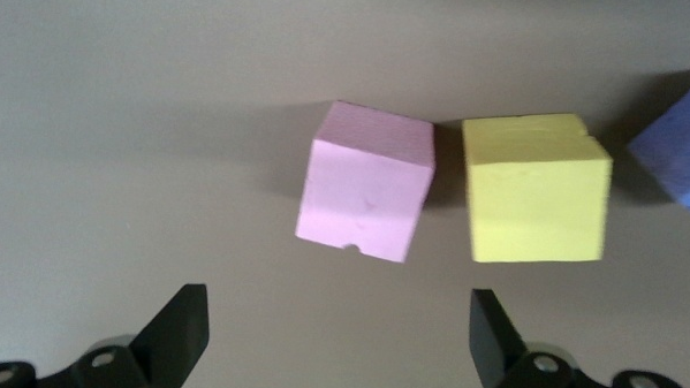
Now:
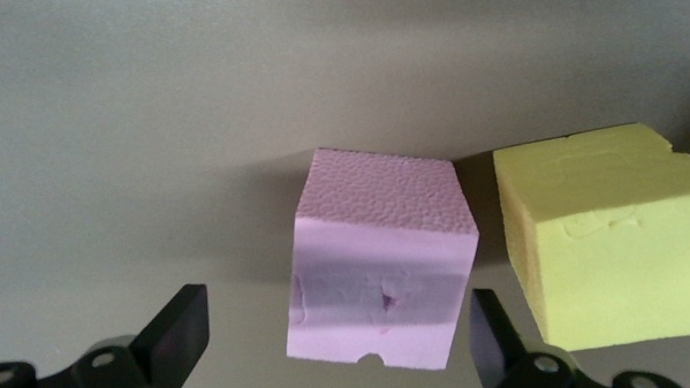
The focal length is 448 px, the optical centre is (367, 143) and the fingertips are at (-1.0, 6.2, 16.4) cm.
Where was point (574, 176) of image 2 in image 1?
[510, 141]
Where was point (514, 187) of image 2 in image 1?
[469, 144]
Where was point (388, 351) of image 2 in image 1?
[364, 243]
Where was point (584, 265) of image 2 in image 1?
[503, 199]
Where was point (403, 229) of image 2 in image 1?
[384, 157]
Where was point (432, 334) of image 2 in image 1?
[395, 235]
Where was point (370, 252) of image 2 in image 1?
[359, 170]
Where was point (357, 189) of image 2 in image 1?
[359, 129]
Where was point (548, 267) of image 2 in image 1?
[479, 198]
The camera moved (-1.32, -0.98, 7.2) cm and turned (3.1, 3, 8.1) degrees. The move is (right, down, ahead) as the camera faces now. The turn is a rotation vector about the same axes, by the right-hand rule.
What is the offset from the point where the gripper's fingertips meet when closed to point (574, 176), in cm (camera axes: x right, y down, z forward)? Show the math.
Same point in image 1: (510, 141)
Lens distortion: small
With the camera's turn undone = (510, 141) rotated by (-3.1, -3, -8.1) degrees = (485, 147)
Shift in x = 485 - 574 = -89 px
Pixels from centre = 485 - 367 = 118 px
Depth = (focal length × move right - pixels from centre × move ahead) / shift = (448 × (-1.32) - 118 × 7.2) / (-89) = (-591.36 - 849.6) / (-89) = -1440.96 / (-89) = 16.2 cm
Right of the camera = (x - centre x) × depth / focal length = (574 - 367) × 16.2 / 448 = 7.5 cm
Down from the camera = (y - centre y) × depth / focal length = (176 - 143) × 16.2 / 448 = 1.2 cm
From the fingertips = (right, down, depth) - fingertips = (7.5, 1.2, 16.2) - (-1.0, 6.2, 16.4) = (8.5, -5.0, -0.2) cm
Between the fingers? no
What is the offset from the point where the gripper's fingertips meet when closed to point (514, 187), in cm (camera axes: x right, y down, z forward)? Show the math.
Same point in image 1: (469, 144)
Lens distortion: small
With the camera's turn undone = (469, 144) rotated by (-3.1, -3, -8.1) degrees = (446, 155)
Shift in x = 446 - 514 = -68 px
Pixels from centre = 446 - 367 = 79 px
Depth = (focal length × move right - pixels from centre × move ahead) / shift = (448 × (-1.32) - 79 × 7.2) / (-68) = (-591.36 - 568.8) / (-68) = -1160.16 / (-68) = 17.1 cm
Right of the camera = (x - centre x) × depth / focal length = (514 - 367) × 17.1 / 448 = 5.6 cm
Down from the camera = (y - centre y) × depth / focal length = (187 - 143) × 17.1 / 448 = 1.7 cm
From the fingertips = (right, down, depth) - fingertips = (5.6, 1.7, 17.1) - (-1.0, 6.2, 16.4) = (6.6, -4.5, 0.7) cm
Between the fingers? no
